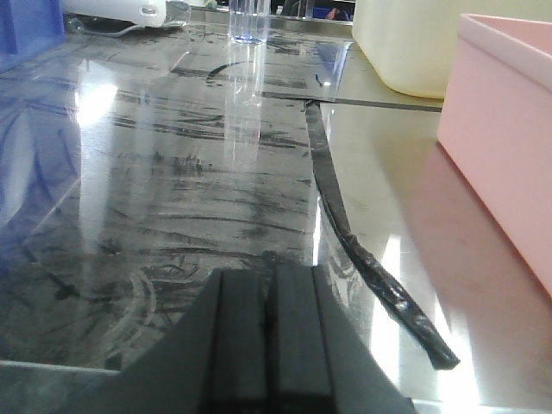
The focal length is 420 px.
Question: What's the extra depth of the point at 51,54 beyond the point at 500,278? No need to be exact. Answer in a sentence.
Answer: I'd say 0.27 meters.

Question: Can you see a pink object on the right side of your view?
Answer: Yes, there is a pink object on the right.

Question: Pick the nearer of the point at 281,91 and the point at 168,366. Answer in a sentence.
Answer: The closer one is the point at 168,366.

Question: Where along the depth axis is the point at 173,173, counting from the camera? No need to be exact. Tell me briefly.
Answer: Somewhere near 0.29 meters.

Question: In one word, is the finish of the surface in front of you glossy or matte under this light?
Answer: Glossy

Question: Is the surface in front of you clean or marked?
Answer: It is marked with dark streaks and smudges.

